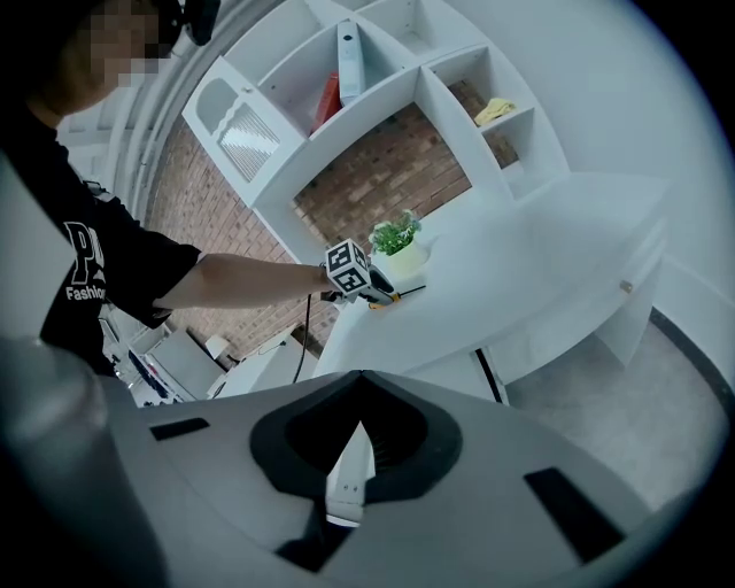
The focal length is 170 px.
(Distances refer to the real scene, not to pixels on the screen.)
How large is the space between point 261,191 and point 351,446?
29.67 inches

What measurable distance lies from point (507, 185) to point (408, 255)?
1.231 feet

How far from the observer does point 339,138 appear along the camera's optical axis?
1.594 feet

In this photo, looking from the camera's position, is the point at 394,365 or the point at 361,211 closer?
the point at 394,365

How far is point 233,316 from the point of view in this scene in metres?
1.254

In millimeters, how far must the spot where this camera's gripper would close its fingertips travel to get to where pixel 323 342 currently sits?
1188

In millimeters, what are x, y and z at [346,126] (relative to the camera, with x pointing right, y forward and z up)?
(-55, 438, 514)

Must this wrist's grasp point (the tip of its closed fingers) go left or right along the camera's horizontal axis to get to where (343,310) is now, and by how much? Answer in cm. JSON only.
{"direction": "left", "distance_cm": 6.7}

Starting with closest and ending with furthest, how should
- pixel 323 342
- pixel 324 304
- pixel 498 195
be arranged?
pixel 498 195 < pixel 324 304 < pixel 323 342

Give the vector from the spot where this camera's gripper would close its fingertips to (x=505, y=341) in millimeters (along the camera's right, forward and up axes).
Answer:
(219, 103, -29)

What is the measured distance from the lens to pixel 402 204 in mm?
727

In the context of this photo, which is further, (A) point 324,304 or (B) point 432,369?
(A) point 324,304

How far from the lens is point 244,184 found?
18.37 inches

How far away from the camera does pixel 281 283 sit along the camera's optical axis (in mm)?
319

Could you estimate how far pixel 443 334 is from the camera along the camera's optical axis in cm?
26.7

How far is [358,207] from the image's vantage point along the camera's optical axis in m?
0.759

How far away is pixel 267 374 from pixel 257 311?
0.565 meters

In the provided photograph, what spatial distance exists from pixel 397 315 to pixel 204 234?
54.51 inches

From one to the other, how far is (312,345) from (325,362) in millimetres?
879

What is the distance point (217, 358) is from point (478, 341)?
2.586 metres

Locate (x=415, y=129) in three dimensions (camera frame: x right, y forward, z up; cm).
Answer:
(21.9, 56.6, 66.7)

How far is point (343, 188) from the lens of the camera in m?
0.727

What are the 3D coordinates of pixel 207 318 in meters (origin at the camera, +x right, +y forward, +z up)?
(-1.548, 1.359, -0.319)

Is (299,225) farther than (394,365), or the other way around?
(299,225)

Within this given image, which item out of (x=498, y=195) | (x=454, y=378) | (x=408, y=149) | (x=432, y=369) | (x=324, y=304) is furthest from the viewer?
(x=324, y=304)

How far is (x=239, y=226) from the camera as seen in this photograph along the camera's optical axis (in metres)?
0.885

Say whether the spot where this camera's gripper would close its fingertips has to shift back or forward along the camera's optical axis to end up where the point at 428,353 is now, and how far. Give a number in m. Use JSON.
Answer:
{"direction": "forward", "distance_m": 0.152}
